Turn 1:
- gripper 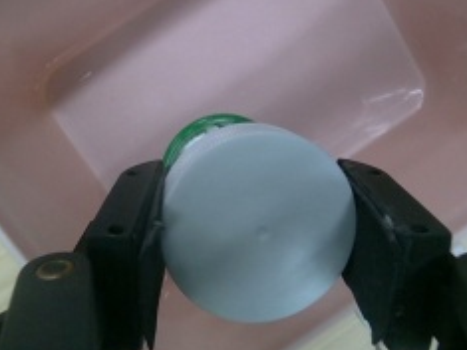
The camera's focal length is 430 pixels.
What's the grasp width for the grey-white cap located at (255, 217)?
1.6 in, roughly.
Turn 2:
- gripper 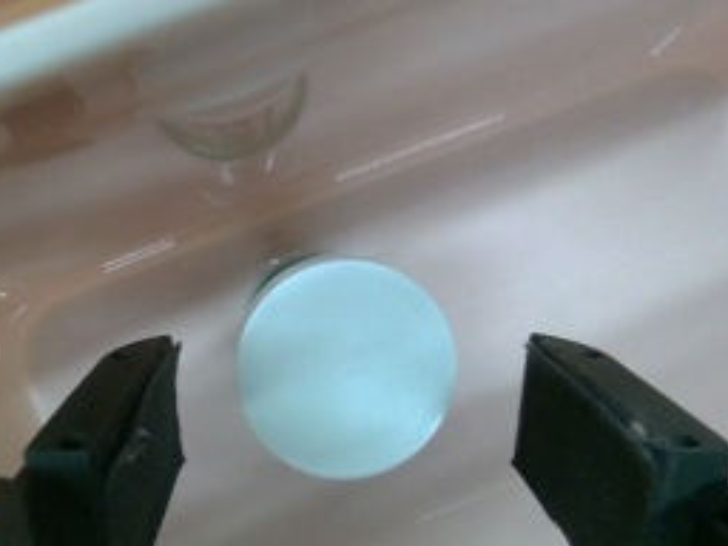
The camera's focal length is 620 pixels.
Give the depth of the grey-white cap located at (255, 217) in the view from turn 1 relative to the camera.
Roughly 3.5 in from the viewpoint.
